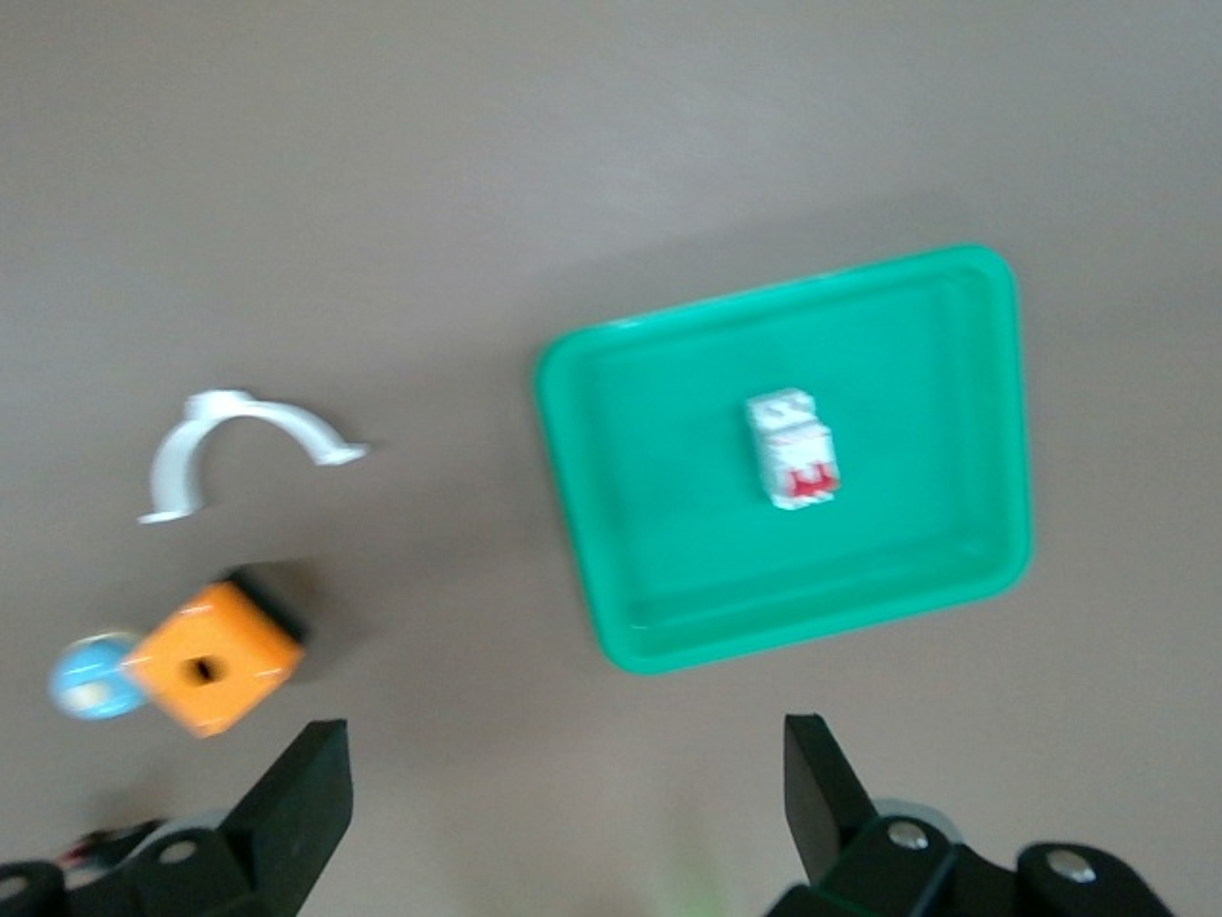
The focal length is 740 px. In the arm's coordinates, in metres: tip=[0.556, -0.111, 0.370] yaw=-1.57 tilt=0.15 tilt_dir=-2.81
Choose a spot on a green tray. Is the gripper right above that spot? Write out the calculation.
Green tray: pixel (573, 402)
Spot straight below the gripper: (568, 415)
Gap right in the image ≈ 0.004 m
Gap up in the image ≈ 0.007 m
Image right, in the arm's axes = (cos(yaw), sin(yaw)) = (cos(-1.57), sin(-1.57)) = (0.001, -1.000)
Image up, in the arm's axes = (-sin(yaw), cos(yaw)) = (1.000, 0.001)
Move = gap right * image right + gap up * image up = 0.004 * (0.001, -1.000) + 0.007 * (1.000, 0.001) = (0.007, -0.004) m
New position = tip + move = (0.556, -0.111) + (0.007, -0.004) = (0.563, -0.115) m
Length of the move = sqrt(0.007^2 + (-0.004)^2) = 0.008 m
Lined up (within 0.02 m)? 0.008 < 0.02, so yes
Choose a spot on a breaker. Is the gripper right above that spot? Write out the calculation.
Breaker: pixel (793, 449)
Spot straight below the gripper: (568, 415)
Gap right in the image ≈ 0.146 m
Gap up in the image ≈ -0.017 m
Image right, in the arm's axes = (cos(yaw), sin(yaw)) = (cos(-1.57), sin(-1.57)) = (0.001, -1.000)
Image up, in the arm's axes = (-sin(yaw), cos(yaw)) = (1.000, 0.001)
Move = gap right * image right + gap up * image up = 0.146 * (0.001, -1.000) + (-0.017) * (1.000, 0.001) = (-0.017, -0.146) m
New position = tip + move = (0.556, -0.111) + (-0.017, -0.146) = (0.539, -0.257) m
Length of the move = sqrt((-0.017)^2 + (-0.146)^2) = 0.147 m
Lined up (within 0.02 m)? 0.147 >= 0.02, so no
